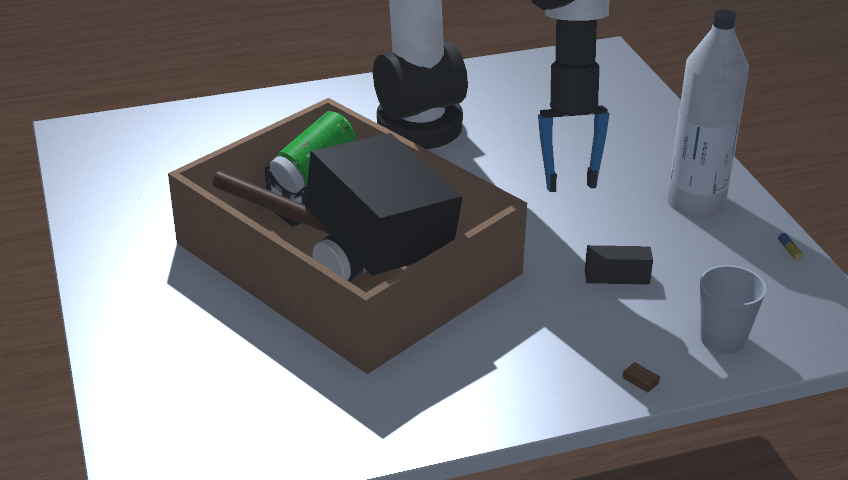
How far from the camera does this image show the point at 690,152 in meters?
1.909

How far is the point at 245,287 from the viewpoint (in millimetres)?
1809

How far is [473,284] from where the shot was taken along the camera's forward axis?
5.800 feet

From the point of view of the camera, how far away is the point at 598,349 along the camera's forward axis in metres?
1.718

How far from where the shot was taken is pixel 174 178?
1.823 m

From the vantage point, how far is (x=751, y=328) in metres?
1.703

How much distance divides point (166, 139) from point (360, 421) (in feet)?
2.408

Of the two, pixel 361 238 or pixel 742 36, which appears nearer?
pixel 361 238

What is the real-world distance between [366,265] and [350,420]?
20.8cm

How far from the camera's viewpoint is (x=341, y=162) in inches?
68.33

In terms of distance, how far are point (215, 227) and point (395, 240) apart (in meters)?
0.275

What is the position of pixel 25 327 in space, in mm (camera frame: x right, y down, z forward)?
(-896, 197, 2963)

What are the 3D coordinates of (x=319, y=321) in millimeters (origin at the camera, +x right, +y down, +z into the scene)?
(-135, 105, 1705)

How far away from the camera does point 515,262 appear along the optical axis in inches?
71.75

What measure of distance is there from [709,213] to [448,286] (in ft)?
1.540

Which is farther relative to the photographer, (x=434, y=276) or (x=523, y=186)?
(x=523, y=186)

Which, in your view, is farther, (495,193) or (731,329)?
(495,193)
